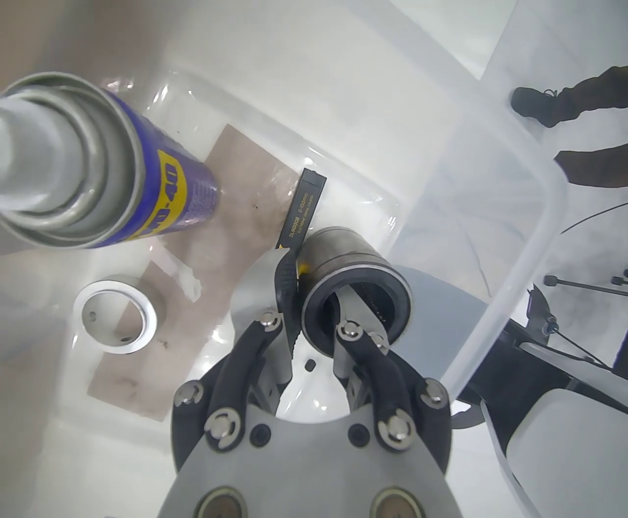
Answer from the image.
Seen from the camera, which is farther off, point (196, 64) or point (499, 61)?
point (499, 61)
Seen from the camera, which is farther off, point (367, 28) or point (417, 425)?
point (367, 28)
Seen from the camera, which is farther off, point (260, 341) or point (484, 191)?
point (484, 191)
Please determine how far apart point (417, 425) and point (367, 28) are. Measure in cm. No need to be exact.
about 21 centimeters
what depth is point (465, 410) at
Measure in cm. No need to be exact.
about 74 centimeters
